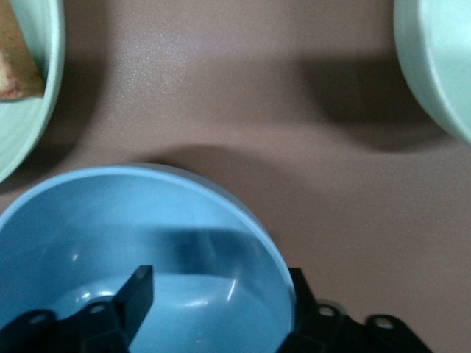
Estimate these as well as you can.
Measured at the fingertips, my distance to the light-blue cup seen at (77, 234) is 0.082 meters.
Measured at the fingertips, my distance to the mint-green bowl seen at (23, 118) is 0.136 meters.
